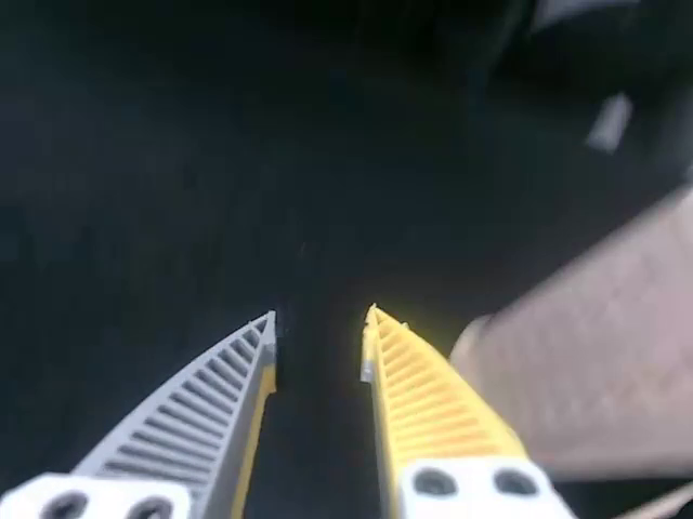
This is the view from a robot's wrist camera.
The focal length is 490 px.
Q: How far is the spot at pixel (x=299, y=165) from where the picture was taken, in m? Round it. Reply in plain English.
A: The z-distance from the camera to the spot at pixel (x=299, y=165) is 0.28 m.
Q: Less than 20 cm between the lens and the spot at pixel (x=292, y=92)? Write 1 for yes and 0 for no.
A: 0
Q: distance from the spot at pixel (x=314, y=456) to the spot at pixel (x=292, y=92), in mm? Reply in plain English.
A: Measured point to point, the spot at pixel (x=314, y=456) and the spot at pixel (x=292, y=92) are 210 mm apart.
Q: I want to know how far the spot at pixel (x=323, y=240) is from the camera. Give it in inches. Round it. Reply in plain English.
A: In camera coordinates, the spot at pixel (x=323, y=240) has a depth of 10 in.
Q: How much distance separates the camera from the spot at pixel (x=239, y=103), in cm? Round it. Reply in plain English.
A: The estimated depth of the spot at pixel (x=239, y=103) from the camera is 30 cm.
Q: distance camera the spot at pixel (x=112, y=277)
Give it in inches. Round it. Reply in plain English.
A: Looking through the camera, the spot at pixel (x=112, y=277) is about 9 in away.
